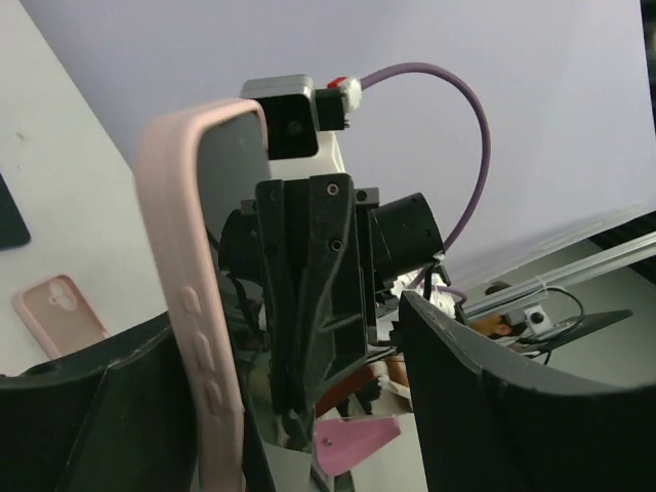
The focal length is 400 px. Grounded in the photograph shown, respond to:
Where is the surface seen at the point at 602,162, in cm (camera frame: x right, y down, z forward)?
(56.0, -17.9, 80.7)

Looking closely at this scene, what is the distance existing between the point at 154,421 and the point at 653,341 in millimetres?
3234

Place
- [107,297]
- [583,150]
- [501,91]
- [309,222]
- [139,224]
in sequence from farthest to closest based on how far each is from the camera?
1. [583,150]
2. [501,91]
3. [139,224]
4. [107,297]
5. [309,222]

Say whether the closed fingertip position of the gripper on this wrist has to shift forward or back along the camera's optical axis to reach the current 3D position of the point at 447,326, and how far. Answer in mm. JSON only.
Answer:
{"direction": "back", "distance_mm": 44}

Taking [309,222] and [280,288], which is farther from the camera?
[309,222]

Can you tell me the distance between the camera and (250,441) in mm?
107

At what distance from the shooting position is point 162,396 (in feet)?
0.31

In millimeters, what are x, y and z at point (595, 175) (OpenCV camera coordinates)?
(552, -153, 817)

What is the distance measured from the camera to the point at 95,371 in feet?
0.24

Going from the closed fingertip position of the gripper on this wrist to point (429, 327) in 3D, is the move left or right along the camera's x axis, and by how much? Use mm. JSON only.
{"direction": "right", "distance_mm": 33}

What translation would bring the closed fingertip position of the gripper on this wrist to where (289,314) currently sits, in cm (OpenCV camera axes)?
(-1.0, 1.0, 2.1)

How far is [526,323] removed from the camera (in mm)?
802

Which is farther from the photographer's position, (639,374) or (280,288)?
(639,374)

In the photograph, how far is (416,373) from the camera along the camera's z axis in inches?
4.85

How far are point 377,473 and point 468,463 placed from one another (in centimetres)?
149.3

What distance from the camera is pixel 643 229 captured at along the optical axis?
2833 mm

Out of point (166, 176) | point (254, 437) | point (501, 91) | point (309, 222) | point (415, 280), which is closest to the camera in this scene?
point (166, 176)

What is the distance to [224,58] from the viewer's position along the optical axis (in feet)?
2.23

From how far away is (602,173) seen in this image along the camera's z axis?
0.82m

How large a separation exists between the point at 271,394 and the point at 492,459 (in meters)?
0.10

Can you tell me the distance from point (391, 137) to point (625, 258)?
0.50 meters

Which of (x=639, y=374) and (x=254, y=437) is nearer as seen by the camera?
(x=254, y=437)

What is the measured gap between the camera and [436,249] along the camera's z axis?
28.6cm

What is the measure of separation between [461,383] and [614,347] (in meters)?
3.11

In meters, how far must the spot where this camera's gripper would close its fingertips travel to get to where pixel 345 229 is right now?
0.06

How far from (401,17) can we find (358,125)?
190 millimetres

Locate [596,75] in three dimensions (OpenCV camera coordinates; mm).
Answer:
(503, -326, 741)
